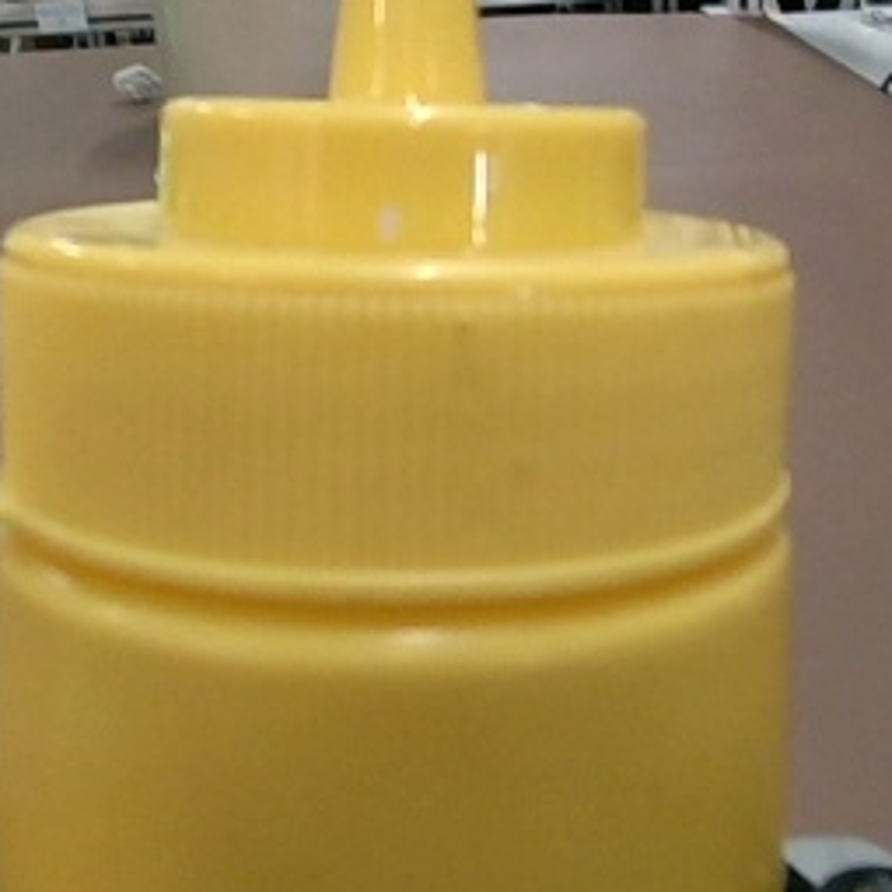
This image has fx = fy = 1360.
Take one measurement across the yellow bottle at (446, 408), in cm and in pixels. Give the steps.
True size ≈ 5.1 cm
Opposite edges: (6, 405), (782, 412)
Apparent size = √((782 − 6)² + (412 − 405)²) = 776 px
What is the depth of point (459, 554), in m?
0.079
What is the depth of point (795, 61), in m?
1.370
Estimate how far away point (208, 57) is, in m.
1.143
